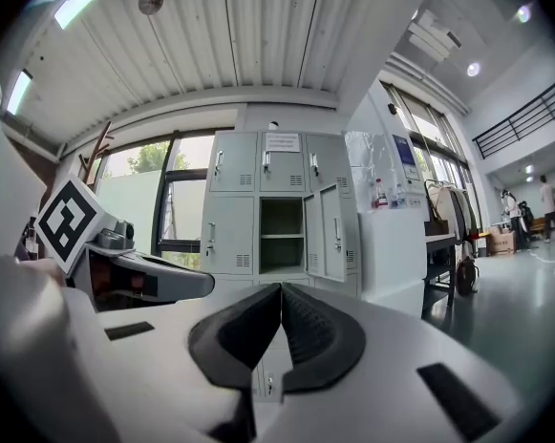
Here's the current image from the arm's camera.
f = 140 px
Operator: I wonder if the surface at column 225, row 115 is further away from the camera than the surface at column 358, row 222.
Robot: Yep
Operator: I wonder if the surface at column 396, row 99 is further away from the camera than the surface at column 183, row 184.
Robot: Yep
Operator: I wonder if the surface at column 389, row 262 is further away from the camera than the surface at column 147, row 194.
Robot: Nope
